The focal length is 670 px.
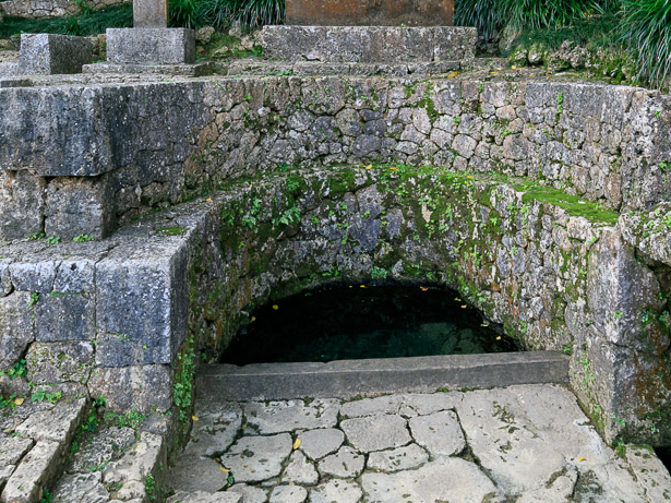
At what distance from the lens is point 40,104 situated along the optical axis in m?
3.39

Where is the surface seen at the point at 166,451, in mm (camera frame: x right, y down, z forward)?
(-806, 953, 3336)

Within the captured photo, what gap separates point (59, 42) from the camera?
612cm

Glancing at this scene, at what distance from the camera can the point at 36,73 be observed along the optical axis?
6.11m

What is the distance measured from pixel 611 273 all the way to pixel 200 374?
243 centimetres

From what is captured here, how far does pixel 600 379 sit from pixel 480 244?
172cm

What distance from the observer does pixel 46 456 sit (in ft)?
9.58

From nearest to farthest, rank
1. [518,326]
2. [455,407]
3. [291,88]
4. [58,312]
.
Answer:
[58,312]
[455,407]
[518,326]
[291,88]

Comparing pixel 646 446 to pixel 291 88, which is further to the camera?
pixel 291 88

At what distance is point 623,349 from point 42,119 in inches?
128

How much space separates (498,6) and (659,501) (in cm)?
493

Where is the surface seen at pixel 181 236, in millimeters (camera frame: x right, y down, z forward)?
(-845, -90, 3758)

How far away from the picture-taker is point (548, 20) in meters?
6.01

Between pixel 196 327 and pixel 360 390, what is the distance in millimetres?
1054

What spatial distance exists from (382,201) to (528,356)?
2072 millimetres

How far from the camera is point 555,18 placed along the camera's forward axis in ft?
19.6

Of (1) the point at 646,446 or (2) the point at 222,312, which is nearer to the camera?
(1) the point at 646,446

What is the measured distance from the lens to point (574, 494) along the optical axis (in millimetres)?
3278

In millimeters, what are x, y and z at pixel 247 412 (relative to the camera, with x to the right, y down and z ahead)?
(-505, 929, 3978)

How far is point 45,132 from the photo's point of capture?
3426 millimetres

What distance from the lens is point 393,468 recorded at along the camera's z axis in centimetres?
351

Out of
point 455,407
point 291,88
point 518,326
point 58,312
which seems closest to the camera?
point 58,312

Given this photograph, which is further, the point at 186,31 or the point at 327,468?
the point at 186,31
